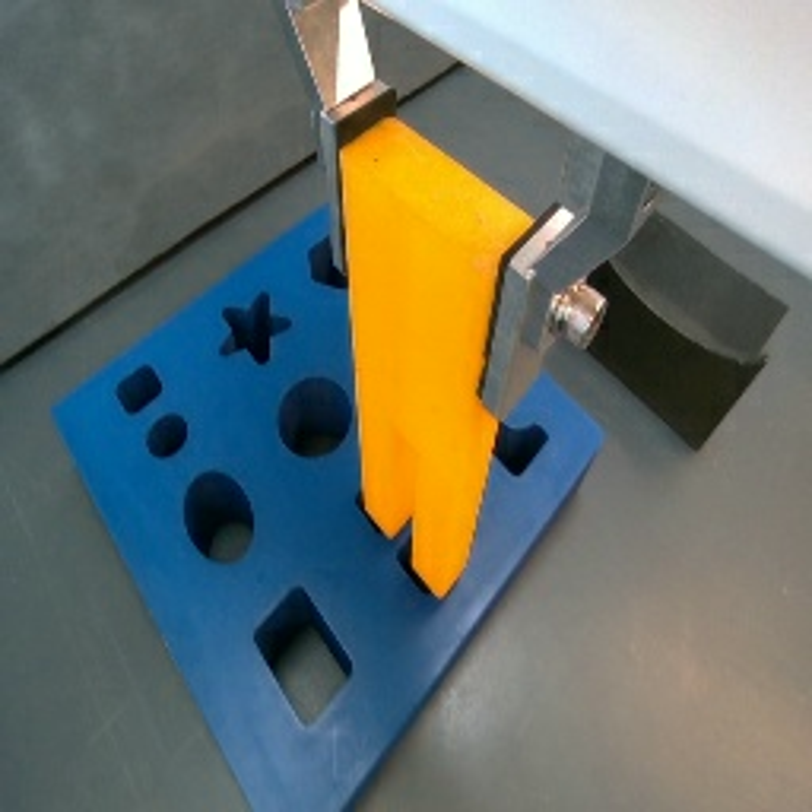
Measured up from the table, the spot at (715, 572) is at 0.0 in.
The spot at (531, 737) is 0.0 in above the table.
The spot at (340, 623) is 1.9 in above the table.
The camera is 11.2 in above the table.
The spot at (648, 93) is 9.8 in above the table.
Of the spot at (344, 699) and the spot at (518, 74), the spot at (518, 74) is higher.
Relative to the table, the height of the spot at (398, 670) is 1.9 in.
